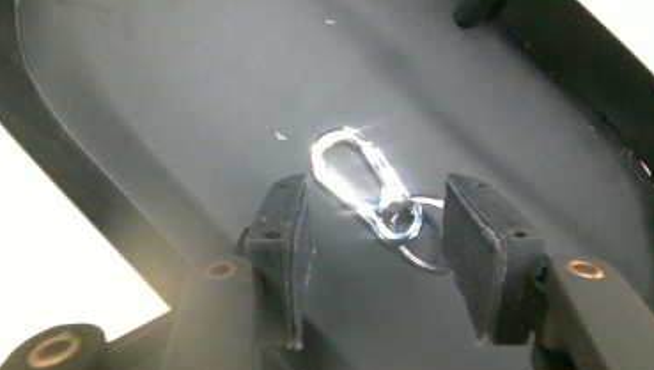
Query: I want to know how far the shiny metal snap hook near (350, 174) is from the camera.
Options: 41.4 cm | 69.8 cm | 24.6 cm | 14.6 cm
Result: 14.6 cm
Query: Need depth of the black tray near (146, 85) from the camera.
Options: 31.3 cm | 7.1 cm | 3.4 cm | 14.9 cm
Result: 14.9 cm
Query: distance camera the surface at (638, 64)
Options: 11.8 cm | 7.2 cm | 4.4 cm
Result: 11.8 cm
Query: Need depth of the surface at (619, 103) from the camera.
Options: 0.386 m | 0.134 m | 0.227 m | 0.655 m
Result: 0.134 m
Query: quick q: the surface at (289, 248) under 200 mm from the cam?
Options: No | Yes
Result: Yes
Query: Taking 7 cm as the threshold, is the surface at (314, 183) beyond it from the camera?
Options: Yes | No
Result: Yes
